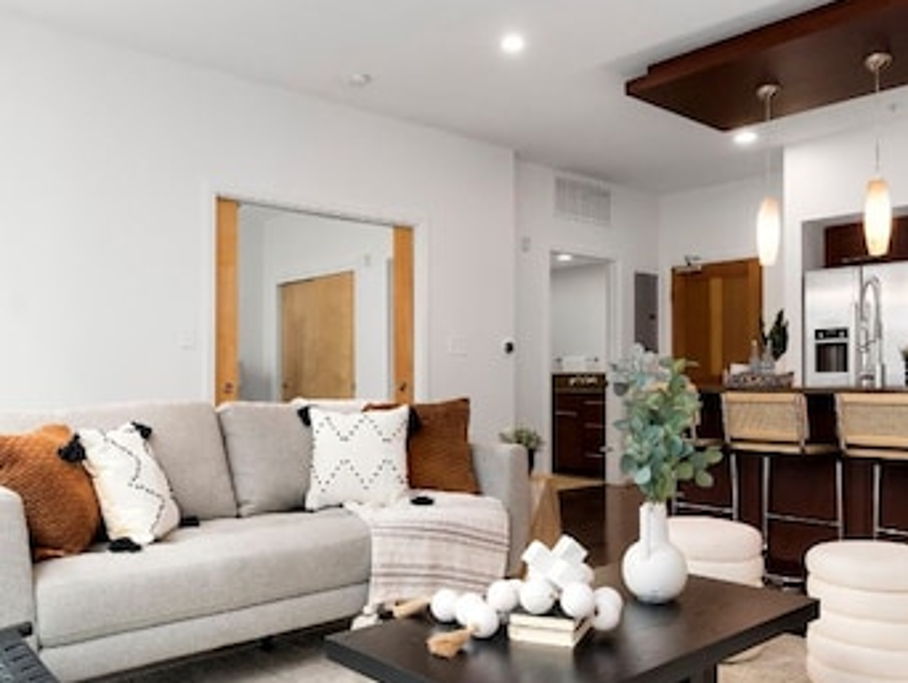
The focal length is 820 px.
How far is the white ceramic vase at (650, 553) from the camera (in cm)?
219.9
